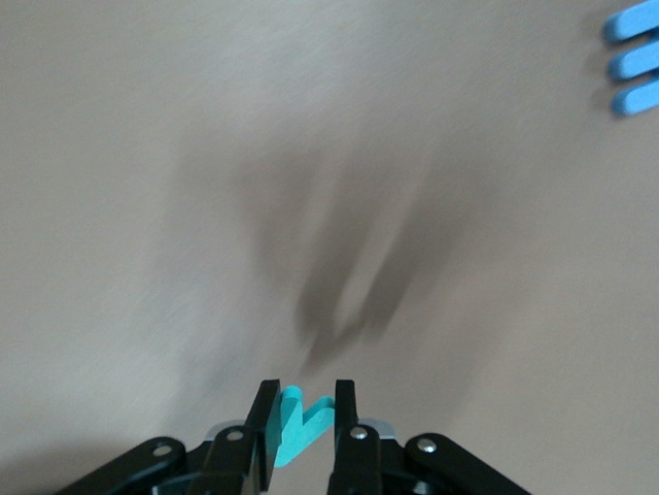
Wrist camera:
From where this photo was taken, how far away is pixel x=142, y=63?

5.6 in

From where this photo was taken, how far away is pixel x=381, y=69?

5.8 in

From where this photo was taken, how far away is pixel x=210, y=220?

6.3 in

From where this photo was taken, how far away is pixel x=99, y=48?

5.5 in

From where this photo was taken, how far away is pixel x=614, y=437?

8.3 in

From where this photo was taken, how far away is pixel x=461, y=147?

6.2 in

